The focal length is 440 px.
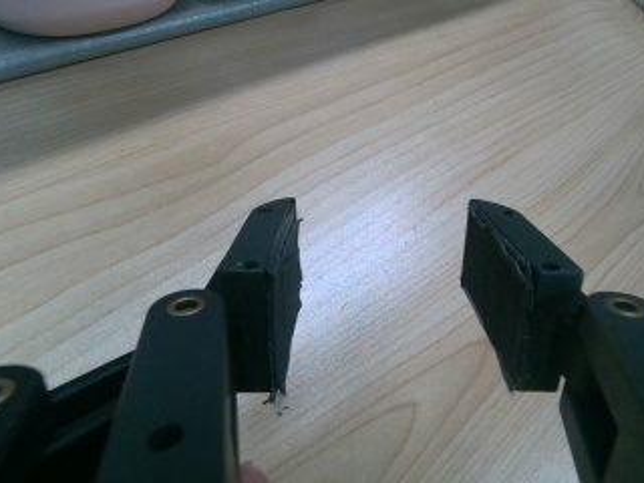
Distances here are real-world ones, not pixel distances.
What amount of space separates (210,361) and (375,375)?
0.323 feet

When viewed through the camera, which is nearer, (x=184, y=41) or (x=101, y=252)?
(x=101, y=252)

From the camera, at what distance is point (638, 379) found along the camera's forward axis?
2.17 inches

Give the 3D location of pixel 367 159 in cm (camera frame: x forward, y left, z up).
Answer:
(20.1, -2.1, 3.8)

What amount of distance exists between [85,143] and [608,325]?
186 millimetres

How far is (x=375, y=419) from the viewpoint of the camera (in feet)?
0.47

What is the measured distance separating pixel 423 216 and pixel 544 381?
0.12m

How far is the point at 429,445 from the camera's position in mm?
141

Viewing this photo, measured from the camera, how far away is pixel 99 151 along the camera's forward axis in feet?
0.58

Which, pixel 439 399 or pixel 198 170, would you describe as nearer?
pixel 439 399

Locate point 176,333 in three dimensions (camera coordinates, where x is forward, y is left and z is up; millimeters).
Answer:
(69, 22, -14)

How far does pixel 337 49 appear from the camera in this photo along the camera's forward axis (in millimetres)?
238

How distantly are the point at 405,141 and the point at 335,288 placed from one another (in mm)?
89

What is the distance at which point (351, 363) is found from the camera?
0.15 metres

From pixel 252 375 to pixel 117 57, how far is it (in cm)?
18.2

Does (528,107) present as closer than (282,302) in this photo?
No

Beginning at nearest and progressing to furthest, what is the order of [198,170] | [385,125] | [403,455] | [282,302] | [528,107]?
[282,302] < [403,455] < [198,170] < [385,125] < [528,107]

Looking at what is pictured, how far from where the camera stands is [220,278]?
80mm

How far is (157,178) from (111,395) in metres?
0.12

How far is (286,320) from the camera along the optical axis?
92mm

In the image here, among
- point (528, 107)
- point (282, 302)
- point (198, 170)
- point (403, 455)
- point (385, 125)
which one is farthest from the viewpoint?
point (528, 107)

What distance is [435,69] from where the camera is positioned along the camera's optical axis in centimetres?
24.5

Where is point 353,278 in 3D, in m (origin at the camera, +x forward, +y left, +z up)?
(0.168, -0.012, -0.014)
